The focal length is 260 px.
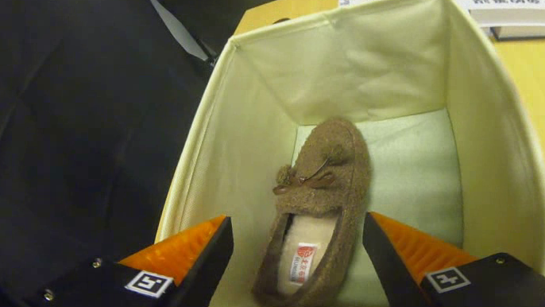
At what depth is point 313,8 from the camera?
1.526 feet

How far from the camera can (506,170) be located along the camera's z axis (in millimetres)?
98

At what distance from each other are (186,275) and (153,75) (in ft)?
2.276

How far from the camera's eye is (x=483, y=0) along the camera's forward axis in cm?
18.6

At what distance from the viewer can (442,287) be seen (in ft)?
0.205

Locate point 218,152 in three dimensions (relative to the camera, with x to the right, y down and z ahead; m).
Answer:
(-0.044, 0.000, 0.206)

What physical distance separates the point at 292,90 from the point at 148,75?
0.543m

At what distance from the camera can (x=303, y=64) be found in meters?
0.225

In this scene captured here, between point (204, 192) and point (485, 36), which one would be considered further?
point (204, 192)

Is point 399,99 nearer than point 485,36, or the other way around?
point 485,36

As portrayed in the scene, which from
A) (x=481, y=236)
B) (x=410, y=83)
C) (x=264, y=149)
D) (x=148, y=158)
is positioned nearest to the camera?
(x=481, y=236)

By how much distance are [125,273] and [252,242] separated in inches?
6.82

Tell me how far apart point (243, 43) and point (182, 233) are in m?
0.183

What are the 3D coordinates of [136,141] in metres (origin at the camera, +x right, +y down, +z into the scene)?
(-0.357, -0.023, 0.618)

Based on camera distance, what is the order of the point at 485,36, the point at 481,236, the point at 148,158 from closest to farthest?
1. the point at 485,36
2. the point at 481,236
3. the point at 148,158

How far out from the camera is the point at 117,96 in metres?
0.571

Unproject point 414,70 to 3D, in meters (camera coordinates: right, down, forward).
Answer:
(0.128, -0.084, 0.200)

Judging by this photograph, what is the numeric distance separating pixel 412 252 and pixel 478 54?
132mm

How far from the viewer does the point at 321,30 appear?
18.3cm

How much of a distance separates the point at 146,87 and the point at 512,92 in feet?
2.416

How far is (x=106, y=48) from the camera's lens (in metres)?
0.528

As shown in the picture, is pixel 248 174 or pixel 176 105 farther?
pixel 176 105

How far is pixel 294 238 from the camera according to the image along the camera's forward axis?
26.0cm
